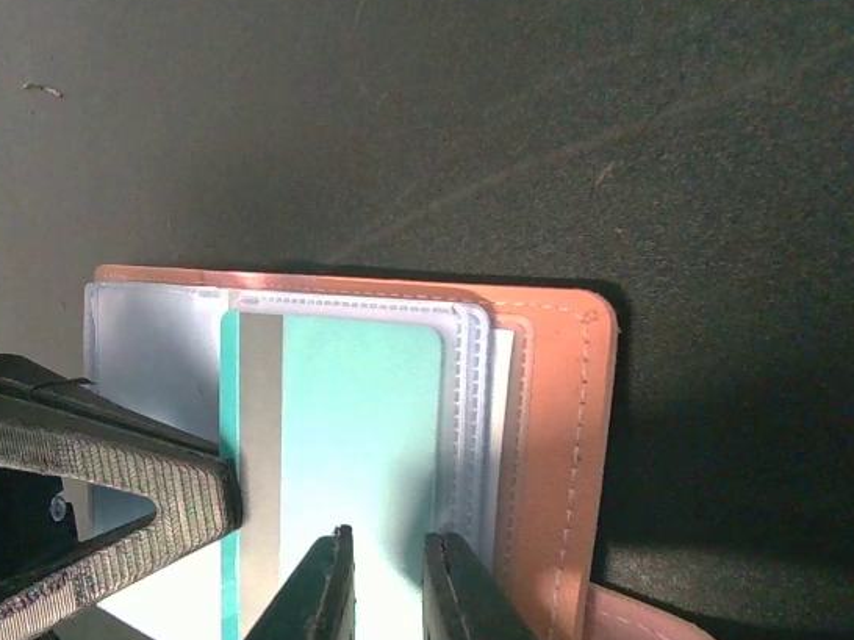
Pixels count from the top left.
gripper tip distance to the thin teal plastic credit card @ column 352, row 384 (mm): 31
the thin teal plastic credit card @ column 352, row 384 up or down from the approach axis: up
